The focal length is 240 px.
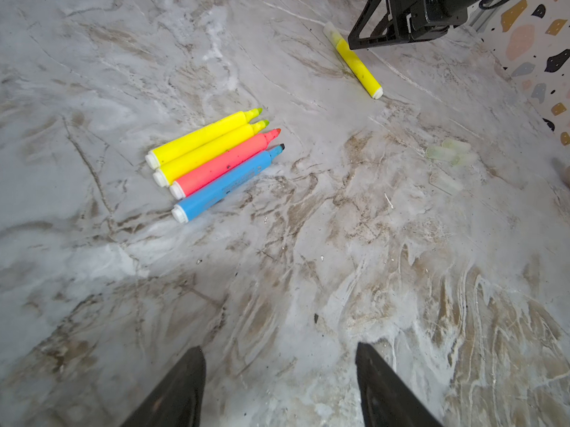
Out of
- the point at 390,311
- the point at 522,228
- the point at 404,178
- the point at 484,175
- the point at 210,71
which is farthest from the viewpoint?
the point at 484,175

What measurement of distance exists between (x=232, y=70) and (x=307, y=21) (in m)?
0.181

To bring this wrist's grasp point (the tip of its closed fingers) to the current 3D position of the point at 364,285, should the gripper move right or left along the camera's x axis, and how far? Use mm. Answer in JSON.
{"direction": "right", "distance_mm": 73}

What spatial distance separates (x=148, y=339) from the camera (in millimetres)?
150

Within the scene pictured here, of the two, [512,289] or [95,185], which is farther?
[512,289]

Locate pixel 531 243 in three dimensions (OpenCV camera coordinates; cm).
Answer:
(32.2, 3.7, 31.6)

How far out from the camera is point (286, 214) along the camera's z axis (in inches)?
8.70

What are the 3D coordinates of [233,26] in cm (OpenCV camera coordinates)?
(-6.5, -22.0, 31.4)

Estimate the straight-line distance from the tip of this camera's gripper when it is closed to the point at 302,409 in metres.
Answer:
0.099

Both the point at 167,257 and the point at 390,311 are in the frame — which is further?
the point at 390,311

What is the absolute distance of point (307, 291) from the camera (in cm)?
19.6

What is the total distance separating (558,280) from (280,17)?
1.610 feet

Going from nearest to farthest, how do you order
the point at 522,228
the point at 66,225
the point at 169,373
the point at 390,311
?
the point at 169,373 → the point at 66,225 → the point at 390,311 → the point at 522,228

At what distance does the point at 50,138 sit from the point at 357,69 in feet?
1.147

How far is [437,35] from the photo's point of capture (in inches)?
10.95

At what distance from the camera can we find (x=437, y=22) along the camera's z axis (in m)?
0.253

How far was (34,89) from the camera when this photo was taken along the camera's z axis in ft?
0.650

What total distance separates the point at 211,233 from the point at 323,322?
4.36 inches

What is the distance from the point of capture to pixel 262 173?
0.763ft

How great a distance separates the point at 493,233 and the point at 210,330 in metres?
0.344

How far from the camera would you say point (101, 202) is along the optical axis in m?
0.177

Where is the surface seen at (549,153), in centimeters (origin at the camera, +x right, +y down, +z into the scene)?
(47.7, -10.1, 44.4)

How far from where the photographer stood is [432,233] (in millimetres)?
267

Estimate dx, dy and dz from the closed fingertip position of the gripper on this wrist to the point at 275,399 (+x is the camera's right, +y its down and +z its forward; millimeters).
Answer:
(-5, 62, 66)

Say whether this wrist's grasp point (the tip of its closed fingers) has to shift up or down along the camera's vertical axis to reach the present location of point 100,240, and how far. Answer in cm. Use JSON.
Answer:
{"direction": "up", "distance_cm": 3.7}

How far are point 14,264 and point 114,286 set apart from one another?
58mm

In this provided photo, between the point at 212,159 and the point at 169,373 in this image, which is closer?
the point at 169,373
